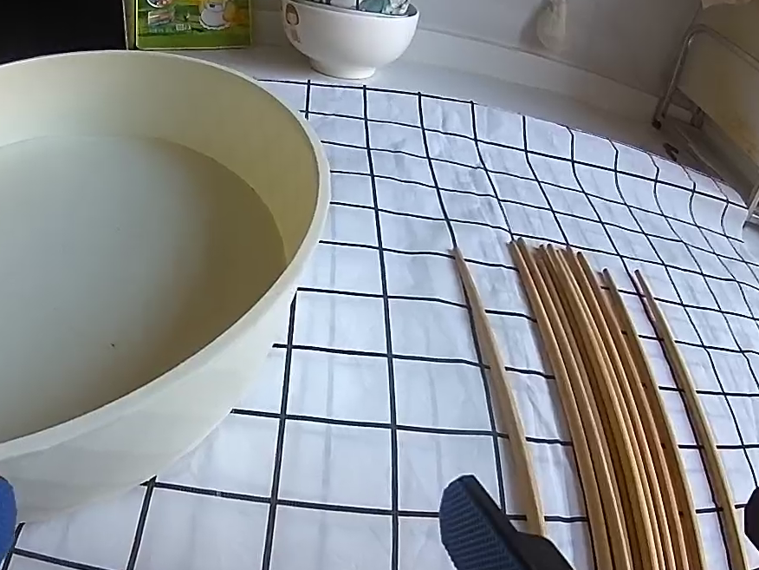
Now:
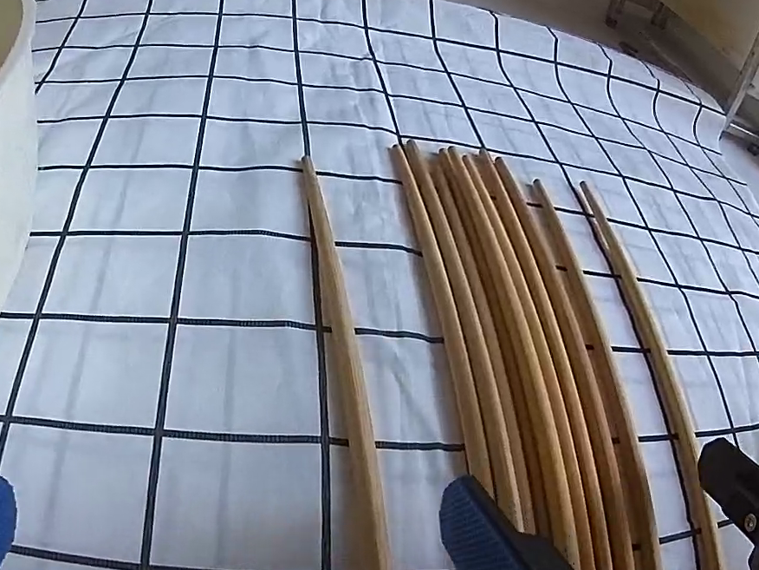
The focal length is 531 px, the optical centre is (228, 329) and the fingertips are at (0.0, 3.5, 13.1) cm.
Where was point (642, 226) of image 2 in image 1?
[678, 303]
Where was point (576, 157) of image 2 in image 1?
[631, 250]
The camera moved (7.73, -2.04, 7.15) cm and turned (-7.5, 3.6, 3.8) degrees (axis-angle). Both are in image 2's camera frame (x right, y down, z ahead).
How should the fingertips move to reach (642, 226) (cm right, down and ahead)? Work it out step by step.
In image 1: (678, 303)
Lens distortion: too large to triangulate
Depth by eye: about 21.3 cm
Right of the camera: about 21.8 cm
Down from the camera: about -5.4 cm
From the fingertips = (right, down, depth) - fingertips = (21.8, -5.4, 21.3) - (0.0, 3.5, 13.1) = (21.8, -8.9, 8.2) cm
Is that point where the fingertips would close? no
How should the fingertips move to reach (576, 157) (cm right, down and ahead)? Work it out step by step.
In image 1: (631, 250)
Lens distortion: too large to triangulate
Depth by eye: about 24.0 cm
Right of the camera: about 19.5 cm
Down from the camera: about -9.6 cm
From the fingertips = (right, down, depth) - fingertips = (19.5, -9.6, 24.0) - (0.0, 3.5, 13.1) = (19.5, -13.1, 10.9) cm
Is that point where the fingertips would close? no
